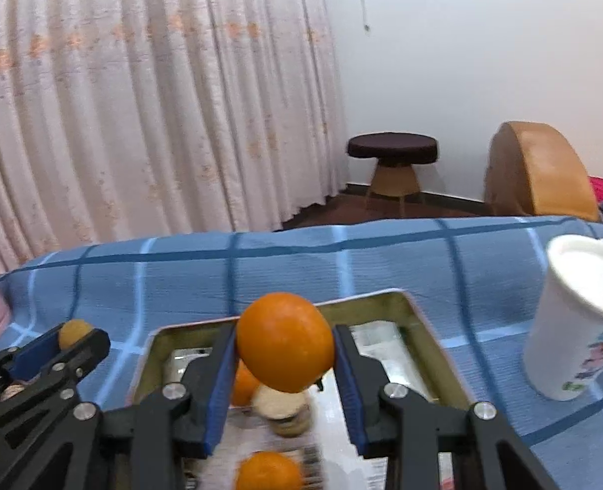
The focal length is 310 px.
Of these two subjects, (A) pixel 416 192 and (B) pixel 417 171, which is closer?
(A) pixel 416 192

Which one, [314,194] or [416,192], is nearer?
[416,192]

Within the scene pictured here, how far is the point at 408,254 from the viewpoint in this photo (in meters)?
0.262

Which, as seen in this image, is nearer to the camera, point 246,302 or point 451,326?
point 451,326

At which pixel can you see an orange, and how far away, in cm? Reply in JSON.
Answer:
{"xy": [285, 340], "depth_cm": 10.1}

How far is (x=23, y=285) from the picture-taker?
0.307 m

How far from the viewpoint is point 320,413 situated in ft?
0.607

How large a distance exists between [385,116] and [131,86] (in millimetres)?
1888

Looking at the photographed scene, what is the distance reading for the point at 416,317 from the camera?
0.199 metres

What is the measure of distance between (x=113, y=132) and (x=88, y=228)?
387mm

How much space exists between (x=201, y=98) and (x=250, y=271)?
1.271 meters

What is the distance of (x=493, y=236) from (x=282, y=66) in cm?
187.2

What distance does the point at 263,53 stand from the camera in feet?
5.012

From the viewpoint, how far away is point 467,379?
0.624 ft

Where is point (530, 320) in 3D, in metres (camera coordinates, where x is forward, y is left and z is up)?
(0.217, -0.213, -0.066)

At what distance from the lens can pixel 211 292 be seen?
0.278m

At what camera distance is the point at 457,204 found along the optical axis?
2.190 meters

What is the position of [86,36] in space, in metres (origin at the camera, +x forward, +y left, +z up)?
(0.736, 0.796, 0.813)
